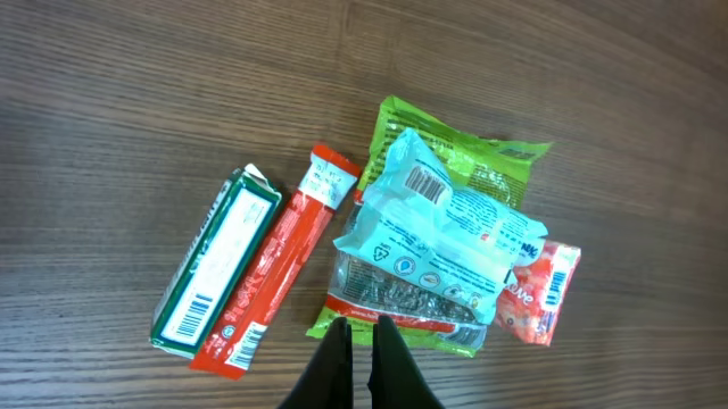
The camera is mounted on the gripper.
A curtain is raised over the photo from its bottom edge. Which of the packet located at (531,299) or the barcode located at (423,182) gets covered first? Answer: the packet
Sweeping right in the camera image, does the gripper travel toward or away from the packet located at (531,299)? Answer: toward
